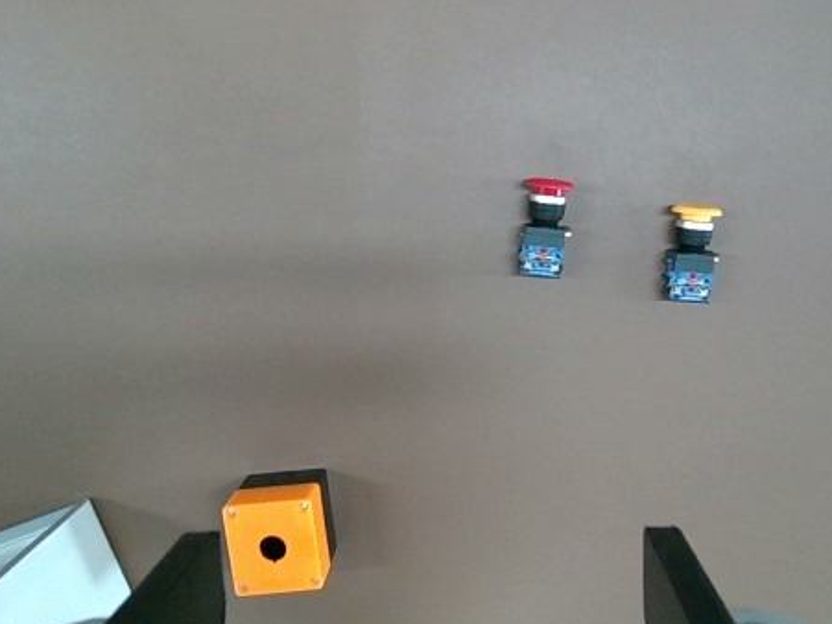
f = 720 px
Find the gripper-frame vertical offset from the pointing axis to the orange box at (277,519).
down: 17.4 cm

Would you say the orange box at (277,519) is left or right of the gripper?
left

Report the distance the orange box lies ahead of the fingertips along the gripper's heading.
38.4 cm

